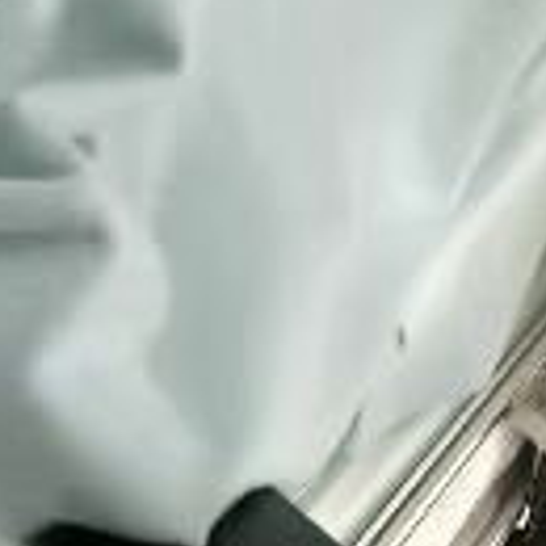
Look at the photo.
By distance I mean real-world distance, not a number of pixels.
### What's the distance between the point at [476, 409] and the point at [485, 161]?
14.7 cm.

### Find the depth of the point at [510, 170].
44.4 cm.

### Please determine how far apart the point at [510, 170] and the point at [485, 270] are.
4.5 cm.

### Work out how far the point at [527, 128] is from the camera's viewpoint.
44.5 cm.

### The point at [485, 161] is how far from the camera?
42.5 cm.

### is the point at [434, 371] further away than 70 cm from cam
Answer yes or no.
No.

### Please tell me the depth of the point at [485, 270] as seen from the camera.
45.1 cm.

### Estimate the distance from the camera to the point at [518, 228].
46.7 cm.

